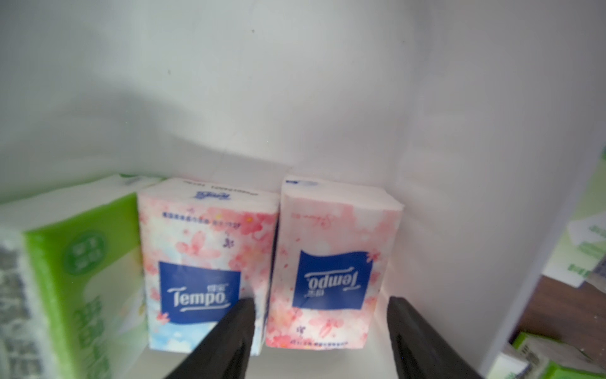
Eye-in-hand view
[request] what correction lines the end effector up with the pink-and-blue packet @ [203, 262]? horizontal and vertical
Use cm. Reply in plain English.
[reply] 4.6 cm to the left and 2.8 cm up in the gripper's own frame.
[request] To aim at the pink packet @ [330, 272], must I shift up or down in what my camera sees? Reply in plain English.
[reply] Up, in the image.
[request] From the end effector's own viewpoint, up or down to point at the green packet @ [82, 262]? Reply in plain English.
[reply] Shift up.
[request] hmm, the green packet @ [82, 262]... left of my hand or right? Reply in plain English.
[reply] Left!
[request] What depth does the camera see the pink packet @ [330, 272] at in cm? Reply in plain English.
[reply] Maybe 8.8 cm.
